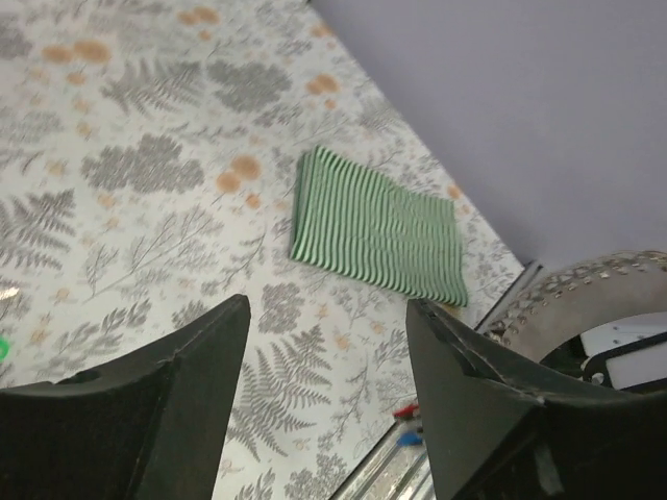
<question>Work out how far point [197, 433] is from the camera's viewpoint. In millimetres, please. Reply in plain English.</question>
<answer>From the lens, point [197, 433] is about 96mm away.</answer>
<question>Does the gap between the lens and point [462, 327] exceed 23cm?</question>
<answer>no</answer>
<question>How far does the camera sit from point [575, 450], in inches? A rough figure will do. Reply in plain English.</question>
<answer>In camera coordinates, point [575, 450] has a depth of 2in.</answer>
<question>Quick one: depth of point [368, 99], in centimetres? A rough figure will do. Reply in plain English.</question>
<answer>From the lens, point [368, 99] is about 76cm away.</answer>
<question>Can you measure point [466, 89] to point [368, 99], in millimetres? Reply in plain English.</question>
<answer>As the crow flies, point [466, 89] to point [368, 99] is 179mm.</answer>
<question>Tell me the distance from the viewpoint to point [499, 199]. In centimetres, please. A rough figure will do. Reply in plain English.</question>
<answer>The distance between the lens and point [499, 199] is 78cm.</answer>
